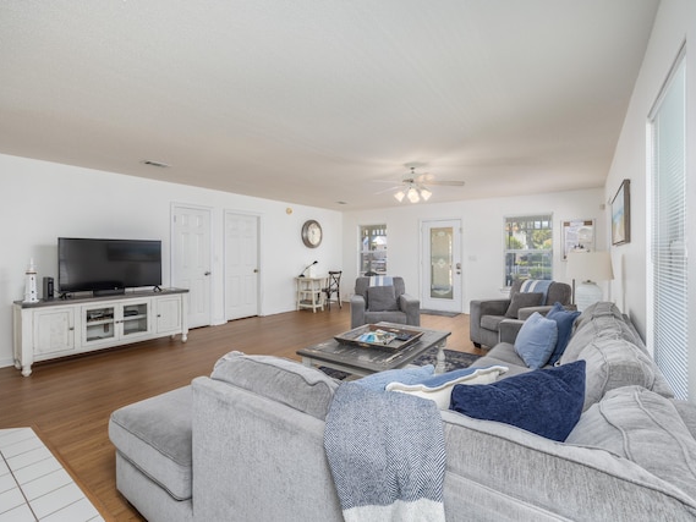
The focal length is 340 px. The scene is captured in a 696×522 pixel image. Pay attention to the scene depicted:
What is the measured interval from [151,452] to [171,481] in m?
0.17

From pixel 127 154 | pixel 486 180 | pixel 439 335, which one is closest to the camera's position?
pixel 439 335

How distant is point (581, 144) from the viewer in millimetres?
3232

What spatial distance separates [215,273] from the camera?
5.73m

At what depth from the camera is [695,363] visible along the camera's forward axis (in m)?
1.05

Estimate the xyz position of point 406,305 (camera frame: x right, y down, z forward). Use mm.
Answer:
(847, 624, 4841)

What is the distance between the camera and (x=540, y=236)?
585 centimetres

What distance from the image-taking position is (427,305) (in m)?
7.04

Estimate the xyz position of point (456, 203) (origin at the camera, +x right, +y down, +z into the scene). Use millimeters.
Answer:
(2144, -1127, 6609)

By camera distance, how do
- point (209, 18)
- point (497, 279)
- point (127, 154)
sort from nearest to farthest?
point (209, 18), point (127, 154), point (497, 279)

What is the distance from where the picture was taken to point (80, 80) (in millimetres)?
2156

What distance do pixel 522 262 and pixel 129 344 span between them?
20.4ft

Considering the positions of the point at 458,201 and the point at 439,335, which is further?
the point at 458,201

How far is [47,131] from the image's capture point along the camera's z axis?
9.96ft

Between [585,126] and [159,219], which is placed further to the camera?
[159,219]

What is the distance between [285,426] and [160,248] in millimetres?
4470

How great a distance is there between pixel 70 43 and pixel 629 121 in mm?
3543

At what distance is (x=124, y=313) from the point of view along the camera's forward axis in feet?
13.9

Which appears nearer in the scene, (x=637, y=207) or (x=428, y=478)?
(x=428, y=478)

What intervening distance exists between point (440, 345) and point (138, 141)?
3361mm

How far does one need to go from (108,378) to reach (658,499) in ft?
13.2

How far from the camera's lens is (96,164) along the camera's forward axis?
13.5 feet

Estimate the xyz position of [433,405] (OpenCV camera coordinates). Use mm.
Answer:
(221, 370, 869)
